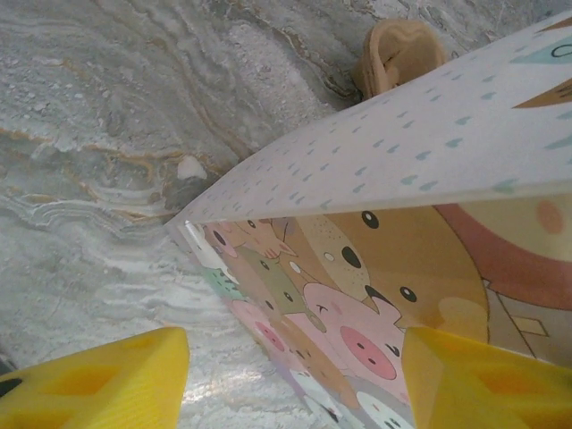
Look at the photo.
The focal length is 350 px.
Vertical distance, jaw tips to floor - 17.4 cm
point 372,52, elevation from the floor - 5.1 cm
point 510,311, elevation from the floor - 21.4 cm
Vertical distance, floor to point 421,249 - 19.8 cm
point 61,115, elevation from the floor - 0.0 cm
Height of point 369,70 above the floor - 4.6 cm
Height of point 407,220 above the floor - 19.8 cm
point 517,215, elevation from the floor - 22.2 cm
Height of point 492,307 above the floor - 21.1 cm
